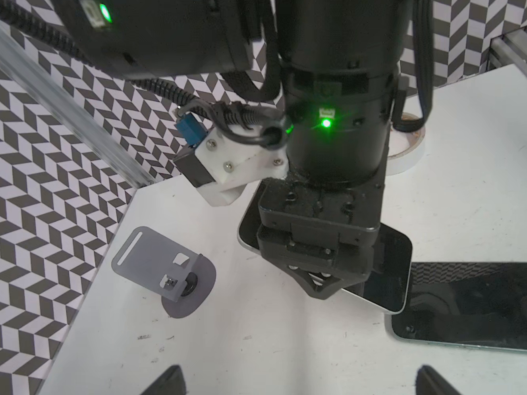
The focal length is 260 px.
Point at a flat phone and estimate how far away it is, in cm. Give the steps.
Pixel: (503, 308)
Opposite edges: (499, 349), (507, 262)
Size in pixels = sqrt((507 - 499)^2 + (349 - 262)^2) = 87 px
Real size ≈ 7.1 cm
Distance from the camera = focal length * real size / size in pixels = 260 * 7.1 / 87 = 21.2 cm
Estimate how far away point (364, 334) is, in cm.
25.1
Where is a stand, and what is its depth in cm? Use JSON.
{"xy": [161, 270], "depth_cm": 30.8}
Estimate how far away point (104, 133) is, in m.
0.529
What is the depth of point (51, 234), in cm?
43.3
